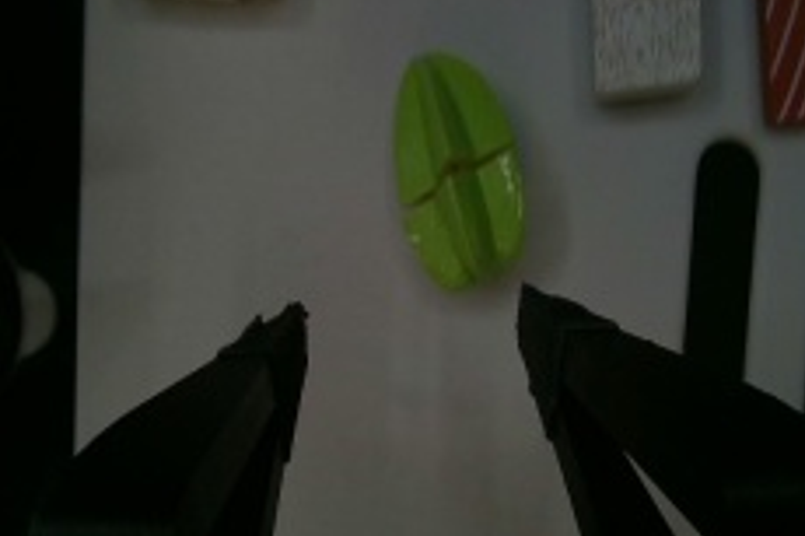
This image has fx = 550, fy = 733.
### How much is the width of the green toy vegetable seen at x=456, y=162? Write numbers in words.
Four centimetres.

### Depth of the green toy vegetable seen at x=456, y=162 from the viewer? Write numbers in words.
Nineteen centimetres.

